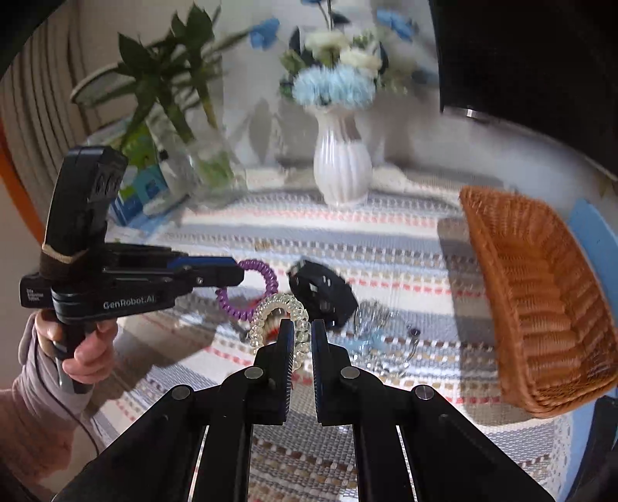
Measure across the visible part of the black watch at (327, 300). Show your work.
Real size ≈ 7.3 cm
Opposite edges: (294, 264), (347, 322)
Size in pixels = sqrt((347 - 294)^2 + (322 - 264)^2) = 79 px
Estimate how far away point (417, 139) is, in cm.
36.3
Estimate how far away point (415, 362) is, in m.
0.187
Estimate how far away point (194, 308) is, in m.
0.280
